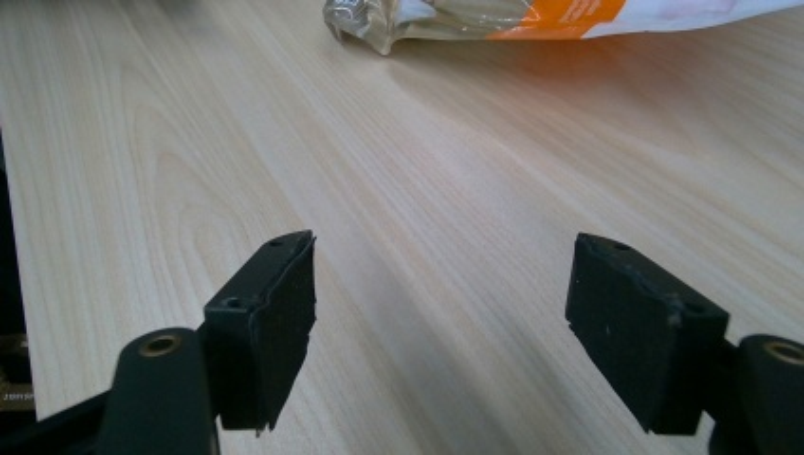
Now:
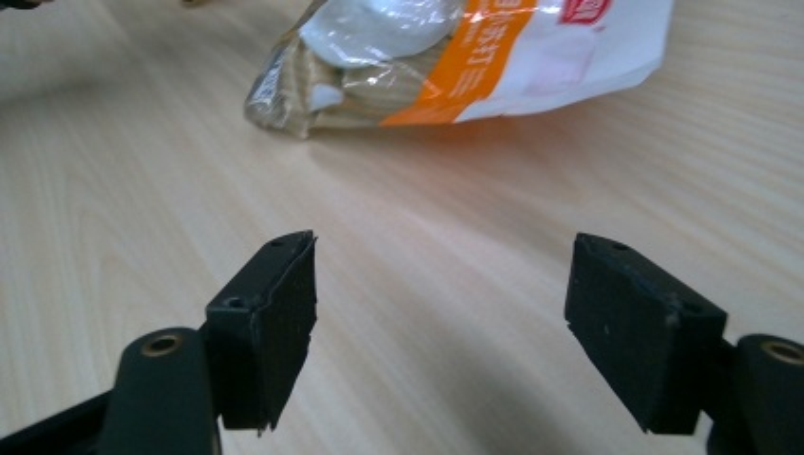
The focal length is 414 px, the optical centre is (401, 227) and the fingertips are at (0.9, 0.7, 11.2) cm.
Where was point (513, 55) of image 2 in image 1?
out of view
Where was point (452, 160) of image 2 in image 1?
[548, 93]
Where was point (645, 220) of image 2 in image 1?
[771, 180]
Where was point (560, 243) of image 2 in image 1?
[671, 193]
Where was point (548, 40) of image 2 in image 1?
out of view
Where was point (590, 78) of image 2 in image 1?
[741, 7]
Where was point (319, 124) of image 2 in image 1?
[410, 35]
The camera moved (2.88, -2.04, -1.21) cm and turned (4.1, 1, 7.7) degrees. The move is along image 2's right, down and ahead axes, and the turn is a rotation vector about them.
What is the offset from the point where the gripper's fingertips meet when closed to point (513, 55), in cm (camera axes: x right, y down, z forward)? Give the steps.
In image 1: out of view, so can't triangulate
Depth ≈ 18.3 cm
Right of the camera = (x − centre x) × depth ÷ focal length = (513 − 401) × 18.3 ÷ 414 = 5.0 cm
Down from the camera = (y − centre y) × depth ÷ focal length = (55 − 227) × 18.3 ÷ 414 = -7.6 cm
From the fingertips = (right, down, depth) − fingertips = (5.0, -7.6, 18.3) − (0.9, 0.7, 11.2) = (4.1, -8.3, 7.1) cm
If I closed now, would that point be between the fingertips? no
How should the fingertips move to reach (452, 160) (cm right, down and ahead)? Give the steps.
In image 1: (548, 93)
Lens distortion: small
With the camera's turn undone = (548, 93) rotated by (-4.1, -1, -7.7) degrees = (520, 108)
Parallax in x = 520 − 452 = 68 px
Pixels from centre = 520 − 401 = 119 px
Depth = (focal length × move right − pixels from centre × move ahead) ÷ parallax = (414 × 2.88 − 119 × (-1.21)) ÷ 68 = (1192.32 − (-143.99)) ÷ 68 = 1336.31 ÷ 68 = 19.7 cm
Right of the camera = (x − centre x) × depth ÷ focal length = (452 − 401) × 19.7 ÷ 414 = 2.4 cm
Down from the camera = (y − centre y) × depth ÷ focal length = (160 − 227) × 19.7 ÷ 414 = -3.2 cm
From the fingertips = (right, down, depth) − fingertips = (2.4, -3.2, 19.7) − (0.9, 0.7, 11.2) = (1.5, -3.9, 8.5) cm
If I closed now, would that point be between the fingertips? no
